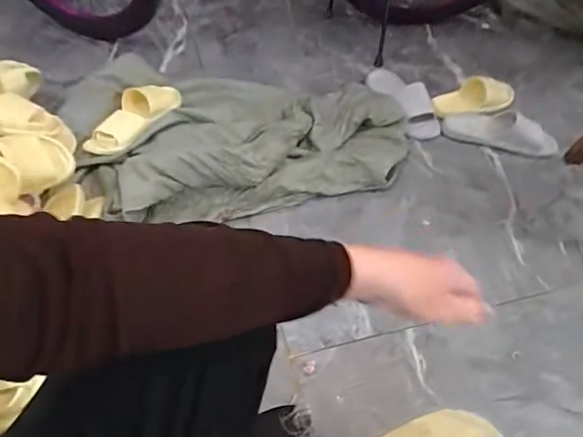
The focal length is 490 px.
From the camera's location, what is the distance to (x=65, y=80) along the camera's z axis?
54.71 inches

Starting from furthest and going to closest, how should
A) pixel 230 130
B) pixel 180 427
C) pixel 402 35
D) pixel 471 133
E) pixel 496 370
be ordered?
pixel 402 35, pixel 471 133, pixel 230 130, pixel 496 370, pixel 180 427

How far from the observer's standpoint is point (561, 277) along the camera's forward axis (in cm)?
97.8

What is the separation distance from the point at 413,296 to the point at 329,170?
736 mm

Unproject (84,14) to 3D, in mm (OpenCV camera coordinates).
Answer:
(-654, -647, 1550)

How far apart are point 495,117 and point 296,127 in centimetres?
53.2

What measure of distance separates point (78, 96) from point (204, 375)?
1219 millimetres

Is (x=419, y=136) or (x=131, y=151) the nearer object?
(x=131, y=151)

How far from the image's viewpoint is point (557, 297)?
0.947 meters

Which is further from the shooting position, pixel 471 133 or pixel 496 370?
pixel 471 133

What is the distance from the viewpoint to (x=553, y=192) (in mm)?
1151

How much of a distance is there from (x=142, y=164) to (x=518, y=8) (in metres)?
1.394

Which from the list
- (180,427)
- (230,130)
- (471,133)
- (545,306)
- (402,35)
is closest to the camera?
(180,427)

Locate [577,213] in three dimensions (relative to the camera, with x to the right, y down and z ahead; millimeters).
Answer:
(647, -11, 1107)

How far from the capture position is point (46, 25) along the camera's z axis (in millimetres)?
1609

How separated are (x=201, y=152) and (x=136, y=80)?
49.9cm

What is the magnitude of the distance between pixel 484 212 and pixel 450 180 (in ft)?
0.366

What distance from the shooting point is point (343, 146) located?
47.43 inches

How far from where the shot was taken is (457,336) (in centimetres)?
87.2

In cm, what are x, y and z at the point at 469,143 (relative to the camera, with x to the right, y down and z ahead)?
(45.8, -19.2, 125.7)

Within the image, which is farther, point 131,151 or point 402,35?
point 402,35

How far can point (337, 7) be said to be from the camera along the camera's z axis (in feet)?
5.755

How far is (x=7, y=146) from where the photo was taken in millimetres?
934
